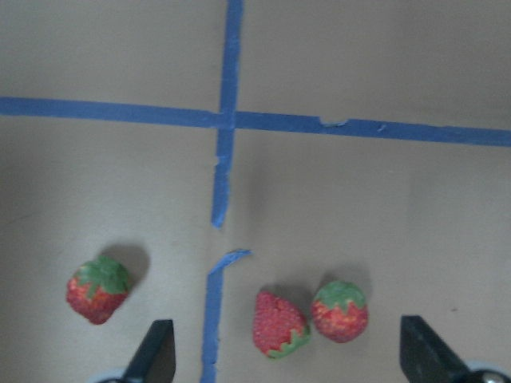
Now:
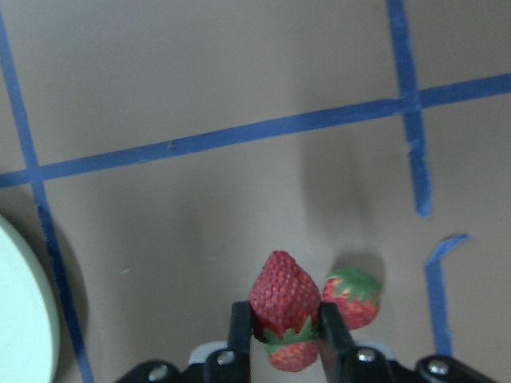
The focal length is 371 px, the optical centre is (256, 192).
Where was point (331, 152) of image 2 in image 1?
[146, 146]
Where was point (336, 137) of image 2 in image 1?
[153, 133]
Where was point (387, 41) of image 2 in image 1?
[219, 58]
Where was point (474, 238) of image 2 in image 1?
[255, 256]
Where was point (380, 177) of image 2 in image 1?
[186, 182]
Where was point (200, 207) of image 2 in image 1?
out of view
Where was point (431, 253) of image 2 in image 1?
[216, 263]
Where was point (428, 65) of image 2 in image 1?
[248, 91]
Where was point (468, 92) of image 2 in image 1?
[276, 126]
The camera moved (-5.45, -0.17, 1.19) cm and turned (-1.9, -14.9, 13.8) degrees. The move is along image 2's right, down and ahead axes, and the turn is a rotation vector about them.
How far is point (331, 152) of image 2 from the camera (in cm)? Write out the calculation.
Same point in image 1: (146, 146)
Lens distortion: small
Corrected for the turn = (146, 146) rotated by (1.9, 14.9, -13.8) degrees = (236, 151)
Shift in x = 236 - 331 = -95 px
Pixels from centre = 236 - 256 = -20 px
Depth = (focal length * move right - pixels from centre * move ahead) / shift = (371 * (-5.45) - (-20) * 1.19) / (-95) = (-2021.95 - (-23.8)) / (-95) = -1998.15 / (-95) = 21.0 cm
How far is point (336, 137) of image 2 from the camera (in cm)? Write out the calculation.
Same point in image 1: (153, 133)
Lens distortion: small
Corrected for the turn = (153, 133) rotated by (1.9, 14.9, -13.8) degrees = (239, 137)
Shift in x = 239 - 336 = -97 px
Pixels from centre = 239 - 256 = -17 px
Depth = (focal length * move right - pixels from centre * move ahead) / shift = (371 * (-5.45) - (-17) * 1.19) / (-97) = (-2021.95 - (-20.23)) / (-97) = -2001.72 / (-97) = 20.6 cm
